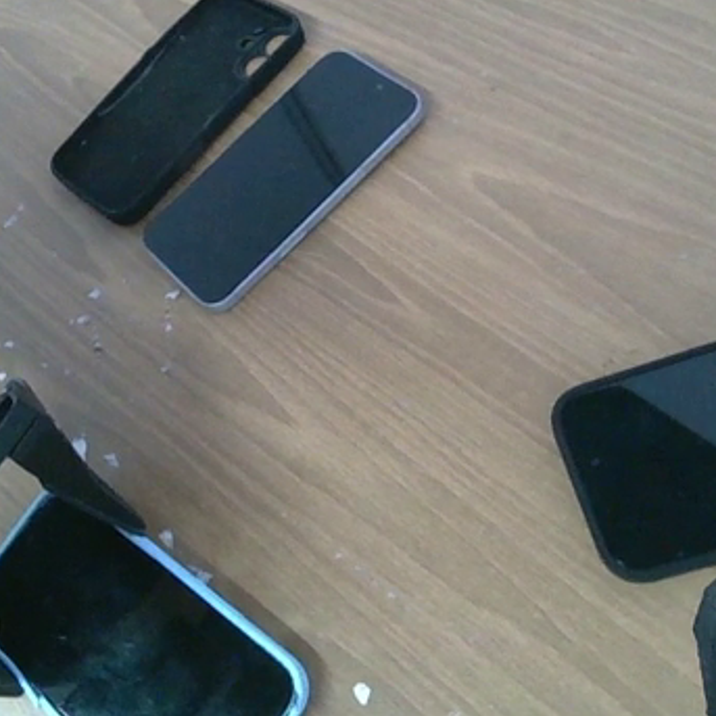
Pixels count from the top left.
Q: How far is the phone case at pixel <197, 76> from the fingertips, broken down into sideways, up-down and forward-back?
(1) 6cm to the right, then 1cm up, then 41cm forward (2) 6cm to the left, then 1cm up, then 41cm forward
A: (2)
